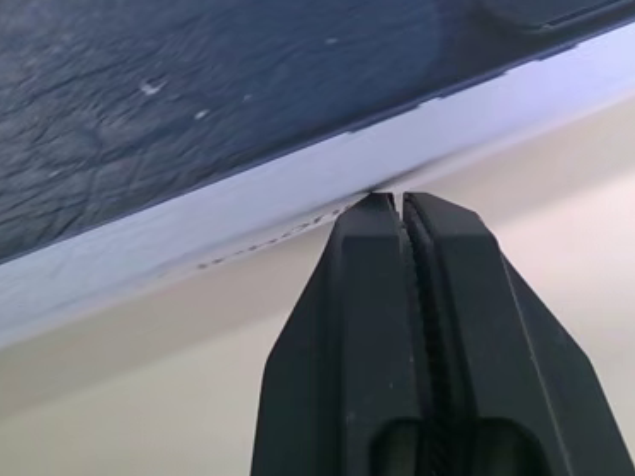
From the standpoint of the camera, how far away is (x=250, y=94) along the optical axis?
0.316ft

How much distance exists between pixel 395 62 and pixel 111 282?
0.164 ft

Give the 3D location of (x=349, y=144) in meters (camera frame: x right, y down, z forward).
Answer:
(0.004, -0.013, 0.092)

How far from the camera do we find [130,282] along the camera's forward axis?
9.3cm

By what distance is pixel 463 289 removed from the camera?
72 mm

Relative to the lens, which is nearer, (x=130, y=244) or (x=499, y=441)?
(x=499, y=441)

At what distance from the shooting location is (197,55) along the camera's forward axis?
3.79 inches

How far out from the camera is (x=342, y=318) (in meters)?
0.069

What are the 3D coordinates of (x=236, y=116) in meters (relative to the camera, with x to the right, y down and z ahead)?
(-0.012, -0.017, 0.096)

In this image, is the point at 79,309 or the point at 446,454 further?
the point at 79,309

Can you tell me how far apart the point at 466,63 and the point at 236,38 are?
34 mm

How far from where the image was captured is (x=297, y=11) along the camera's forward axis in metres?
0.096

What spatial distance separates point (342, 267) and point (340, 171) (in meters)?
0.021

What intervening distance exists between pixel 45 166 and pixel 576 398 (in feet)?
0.249

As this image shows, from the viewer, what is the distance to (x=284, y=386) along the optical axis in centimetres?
6.7

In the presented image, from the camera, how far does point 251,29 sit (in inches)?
3.78

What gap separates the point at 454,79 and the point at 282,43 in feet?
0.084

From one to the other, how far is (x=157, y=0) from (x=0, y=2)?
0.077 ft

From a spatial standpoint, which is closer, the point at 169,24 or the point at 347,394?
the point at 347,394

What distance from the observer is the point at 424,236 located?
8.0 cm

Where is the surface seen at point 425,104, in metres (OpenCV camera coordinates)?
(0.015, -0.018, 0.092)
